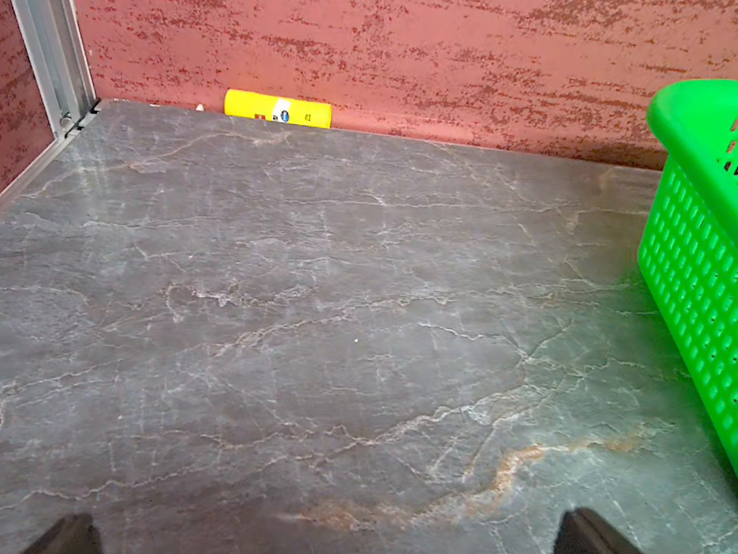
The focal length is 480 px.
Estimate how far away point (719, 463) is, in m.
0.218
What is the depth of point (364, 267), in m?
0.296
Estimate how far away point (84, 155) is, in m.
0.358
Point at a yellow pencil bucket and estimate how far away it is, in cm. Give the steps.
Pixel: (254, 106)
Opposite edges: (225, 101), (331, 116)
Size in the image = √((331 - 225)² + (116 - 101)²) = 107 px
True size ≈ 9.7 cm
Distance = focal length × true size / size in the image = 480 × 9.7 / 107 = 43.5 cm
